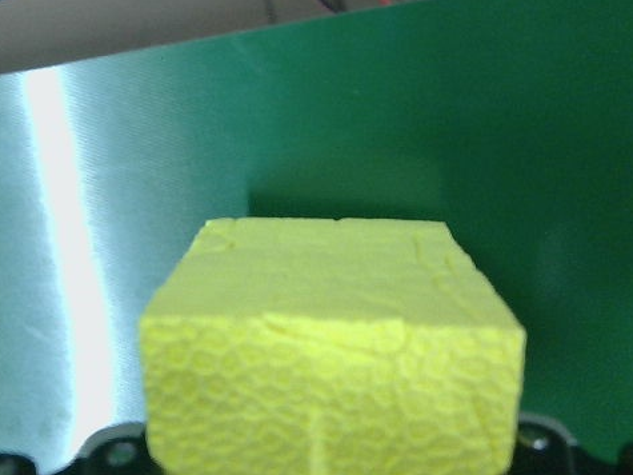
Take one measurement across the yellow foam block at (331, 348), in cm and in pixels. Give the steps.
Physical size ≈ 6.4 cm
Edges: (141, 348), (523, 348)
Size in pixels = 523 - 141 = 382 px
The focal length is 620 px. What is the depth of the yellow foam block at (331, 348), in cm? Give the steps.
Distance from the camera = focal length · physical size / size in pixels = 620 · 6.4 / 382 = 10.4 cm
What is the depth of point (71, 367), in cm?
18.2
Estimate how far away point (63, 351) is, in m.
0.182
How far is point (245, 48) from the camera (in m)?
0.160
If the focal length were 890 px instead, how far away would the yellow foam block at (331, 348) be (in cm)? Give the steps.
Distance from the camera = focal length · physical size / size in pixels = 890 · 6.4 / 382 = 14.9 cm
